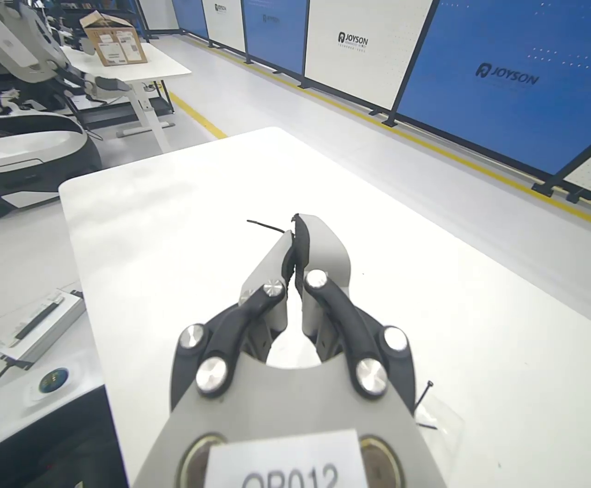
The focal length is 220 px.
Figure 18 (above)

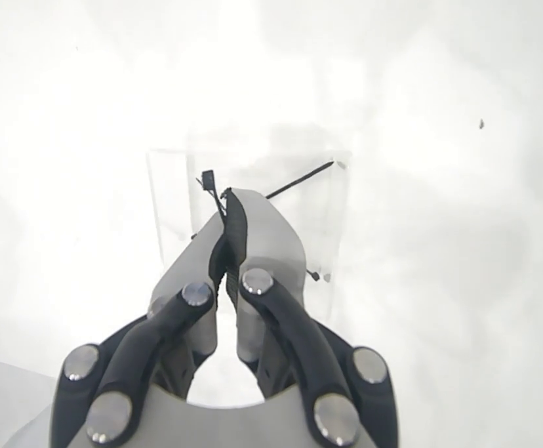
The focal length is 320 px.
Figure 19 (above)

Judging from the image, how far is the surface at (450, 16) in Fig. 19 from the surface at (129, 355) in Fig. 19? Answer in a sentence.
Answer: The straight-line distance between the surface at (450, 16) in Fig. 19 and the surface at (129, 355) in Fig. 19 is 0.17 m.
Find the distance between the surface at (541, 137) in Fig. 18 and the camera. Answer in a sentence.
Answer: From the lens, the surface at (541, 137) in Fig. 18 is about 1.45 m away.
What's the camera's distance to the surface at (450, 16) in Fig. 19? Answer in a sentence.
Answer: The estimated depth of the surface at (450, 16) in Fig. 19 from the camera is 0.13 m.
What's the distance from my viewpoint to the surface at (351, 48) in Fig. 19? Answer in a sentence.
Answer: As far as I can tell, the surface at (351, 48) in Fig. 19 is 0.14 m from the camera.
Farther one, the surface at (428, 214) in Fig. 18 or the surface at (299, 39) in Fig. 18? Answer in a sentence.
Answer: Looking at the surface at (428, 214) in Fig. 18 and the surface at (299, 39) in Fig. 18, the one further back is the surface at (299, 39) in Fig. 18.
